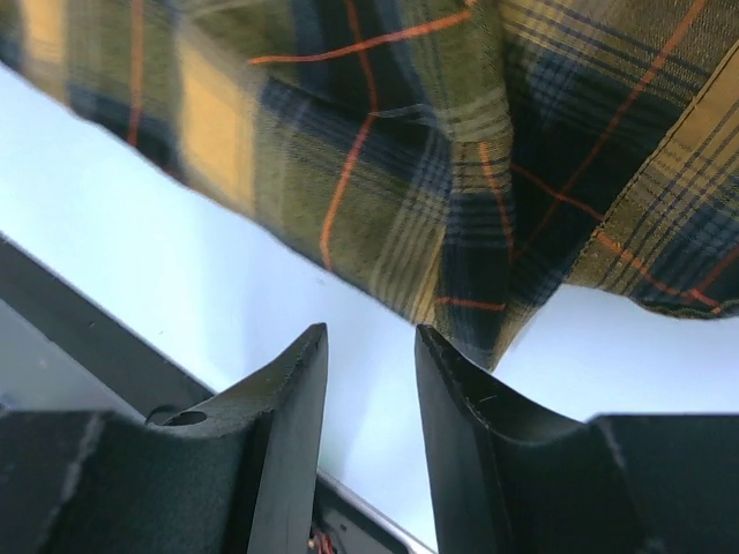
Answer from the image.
Taking point x=449, y=359 as the reference, how far behind it is the cloth near x=462, y=208 in depth? (Unit: centimeters)
Answer:
6.1
Is point x=173, y=136 nearer the camera than point x=515, y=65 is?
Answer:
No
What's the depth to point x=189, y=109? (Unit: centimeters)
Answer:
21.9
Point x=299, y=118 or point x=342, y=489, which one's closer?
Answer:
point x=299, y=118
